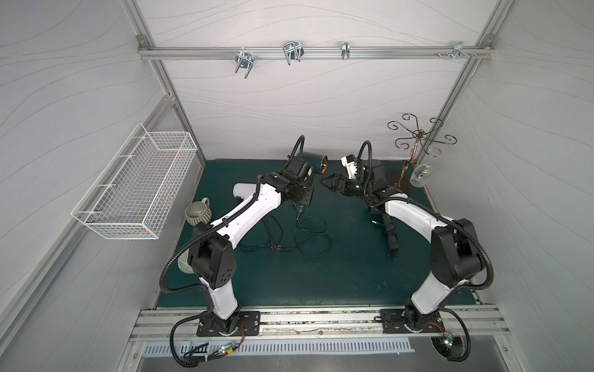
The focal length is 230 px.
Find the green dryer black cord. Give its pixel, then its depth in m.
(279, 249), 0.914 m
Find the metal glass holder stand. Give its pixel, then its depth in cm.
(422, 138), 88.6 cm
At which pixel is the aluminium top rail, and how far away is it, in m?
(145, 53), 0.791 m
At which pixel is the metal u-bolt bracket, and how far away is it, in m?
(293, 50), 0.790 m
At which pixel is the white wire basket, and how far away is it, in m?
(137, 195), 0.701 m
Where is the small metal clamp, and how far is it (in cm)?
(345, 51), 80.0 cm
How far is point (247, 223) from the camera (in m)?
0.514
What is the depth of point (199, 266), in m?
0.485
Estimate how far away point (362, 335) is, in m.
0.736
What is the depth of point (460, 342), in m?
0.723
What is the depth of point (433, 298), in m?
0.582
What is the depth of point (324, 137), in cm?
115.6
